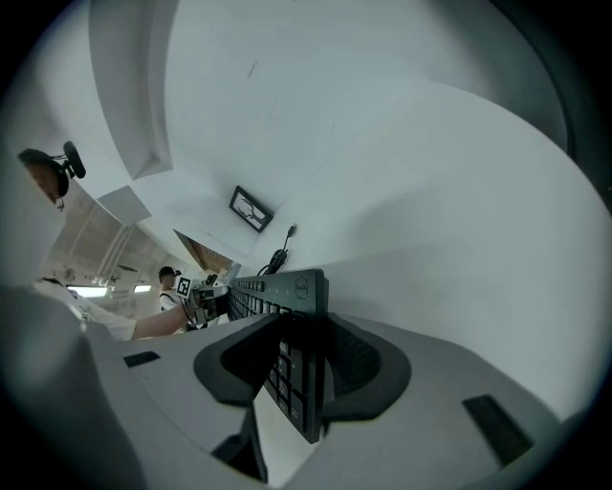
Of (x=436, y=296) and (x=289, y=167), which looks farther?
(x=289, y=167)

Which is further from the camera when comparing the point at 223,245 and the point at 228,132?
the point at 223,245

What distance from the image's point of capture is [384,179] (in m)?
0.14

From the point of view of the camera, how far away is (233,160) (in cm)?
42.4

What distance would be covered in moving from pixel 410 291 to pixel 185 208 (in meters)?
0.79

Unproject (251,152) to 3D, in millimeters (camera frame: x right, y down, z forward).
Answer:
(-167, -273, 386)

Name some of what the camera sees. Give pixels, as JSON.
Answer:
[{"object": "keyboard", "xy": [278, 286]}]

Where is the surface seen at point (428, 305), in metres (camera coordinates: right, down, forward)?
(0.075, 0.039, 0.068)

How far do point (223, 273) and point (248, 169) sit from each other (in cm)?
143.5

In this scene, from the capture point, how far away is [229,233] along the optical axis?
25.01 inches

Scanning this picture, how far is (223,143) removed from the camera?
369 mm

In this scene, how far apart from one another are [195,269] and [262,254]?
5.65 meters

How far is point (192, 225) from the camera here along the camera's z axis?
550 mm

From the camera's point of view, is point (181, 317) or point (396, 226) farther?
point (181, 317)

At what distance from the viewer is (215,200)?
62.2 centimetres

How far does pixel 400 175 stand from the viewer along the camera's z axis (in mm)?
125

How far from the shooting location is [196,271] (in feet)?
14.69

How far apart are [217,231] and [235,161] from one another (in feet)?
1.09
